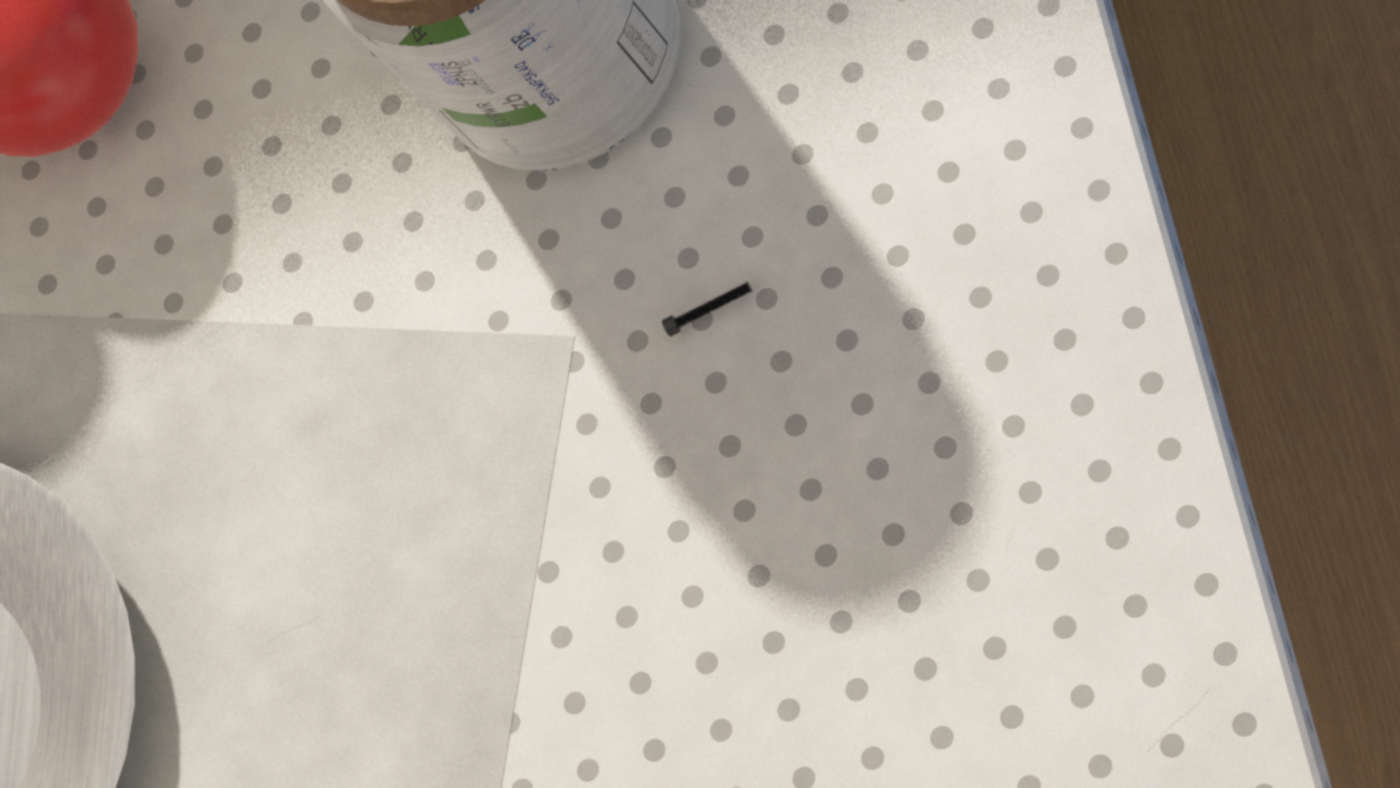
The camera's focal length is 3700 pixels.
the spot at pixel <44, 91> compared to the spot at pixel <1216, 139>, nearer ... spot at pixel <44, 91>
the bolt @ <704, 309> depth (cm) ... 118
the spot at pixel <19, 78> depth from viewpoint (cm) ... 122
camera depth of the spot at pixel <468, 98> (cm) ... 115
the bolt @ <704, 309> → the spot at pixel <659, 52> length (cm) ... 9
